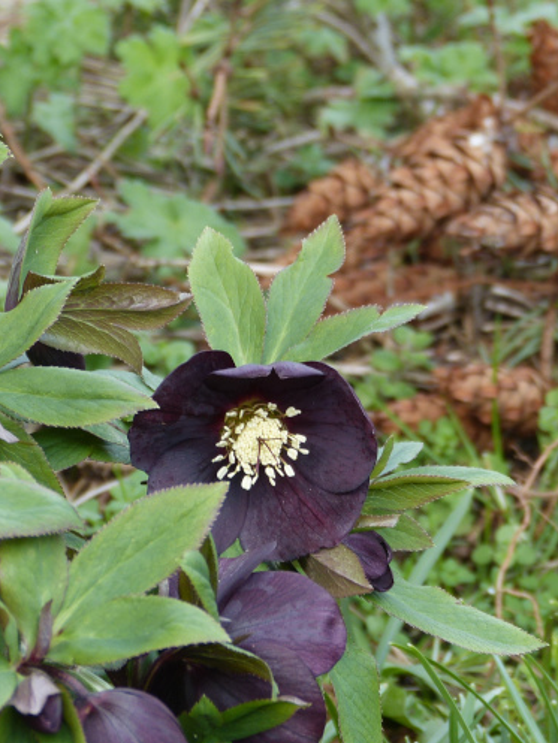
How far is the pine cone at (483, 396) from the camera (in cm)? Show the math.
Edges: (435, 377), (544, 398)
Real size ≈ 4.2 cm
Size in the image = √((544 - 435)² + (398 - 377)²) = 111 px
Focal length ≈ 4400 px
Depth = focal length · real size / size in the image = 4400 · 4.2 / 111 = 166.5 cm
